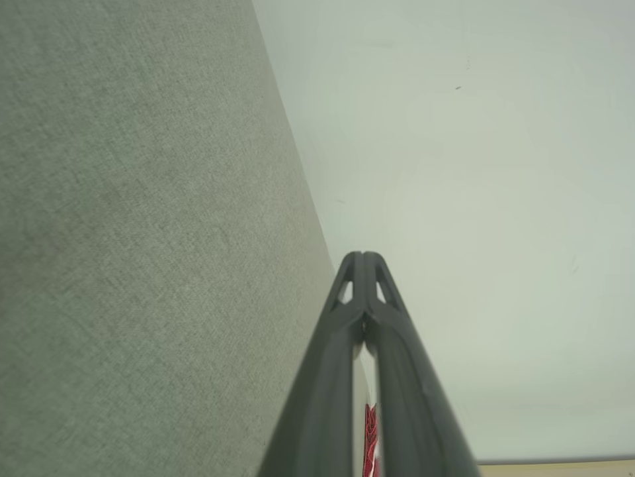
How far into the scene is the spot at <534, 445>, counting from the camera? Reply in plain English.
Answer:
I'd say 857 millimetres.
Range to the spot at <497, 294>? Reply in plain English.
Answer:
645 millimetres from the camera.
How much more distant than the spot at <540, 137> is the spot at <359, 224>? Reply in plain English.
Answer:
Something like 169 millimetres.
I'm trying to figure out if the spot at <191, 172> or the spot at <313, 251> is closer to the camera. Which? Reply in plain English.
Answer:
Closer: the spot at <191, 172>
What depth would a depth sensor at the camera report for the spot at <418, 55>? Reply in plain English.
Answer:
Its depth is about 517 millimetres.
